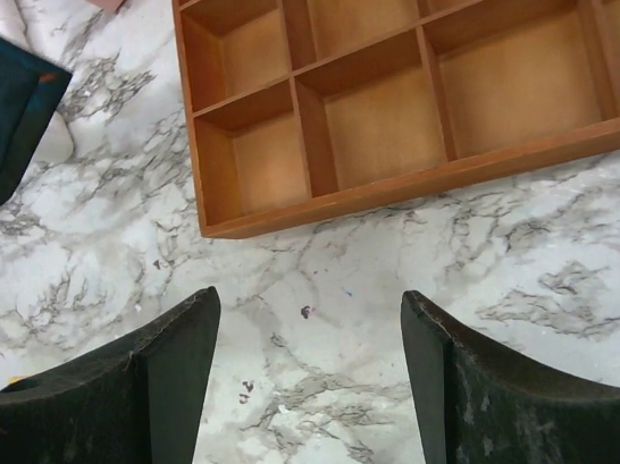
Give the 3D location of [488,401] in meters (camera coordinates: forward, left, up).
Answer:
(0.068, -0.028, -0.027)

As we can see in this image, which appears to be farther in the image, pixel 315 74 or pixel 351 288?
pixel 351 288

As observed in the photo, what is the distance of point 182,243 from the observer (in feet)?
1.259

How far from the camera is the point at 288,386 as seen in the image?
12.97 inches

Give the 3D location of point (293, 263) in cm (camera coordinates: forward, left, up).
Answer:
(33.3, 1.2, -2.4)

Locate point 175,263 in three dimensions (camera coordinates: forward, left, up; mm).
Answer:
(386, 116, -28)

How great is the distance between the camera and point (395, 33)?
25.5 cm

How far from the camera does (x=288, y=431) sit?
1.074 feet

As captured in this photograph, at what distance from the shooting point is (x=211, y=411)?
36.1 centimetres

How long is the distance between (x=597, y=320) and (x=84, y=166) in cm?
45.1

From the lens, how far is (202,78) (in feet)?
1.120

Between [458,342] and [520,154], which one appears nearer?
[458,342]

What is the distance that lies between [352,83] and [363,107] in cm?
1.8

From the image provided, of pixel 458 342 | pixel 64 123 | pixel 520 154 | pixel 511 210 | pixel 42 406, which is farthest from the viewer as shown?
pixel 64 123

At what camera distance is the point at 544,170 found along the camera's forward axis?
25.8 cm

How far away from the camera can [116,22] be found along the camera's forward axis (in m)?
0.437

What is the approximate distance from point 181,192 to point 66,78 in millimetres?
228

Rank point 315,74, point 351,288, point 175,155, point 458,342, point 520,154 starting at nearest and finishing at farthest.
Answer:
1. point 458,342
2. point 520,154
3. point 315,74
4. point 351,288
5. point 175,155

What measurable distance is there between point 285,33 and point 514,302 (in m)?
0.224

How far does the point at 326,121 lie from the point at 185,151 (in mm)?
136

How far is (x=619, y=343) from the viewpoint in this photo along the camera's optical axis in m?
0.236

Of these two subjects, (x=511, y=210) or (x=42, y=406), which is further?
(x=511, y=210)

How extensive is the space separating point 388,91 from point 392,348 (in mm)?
174
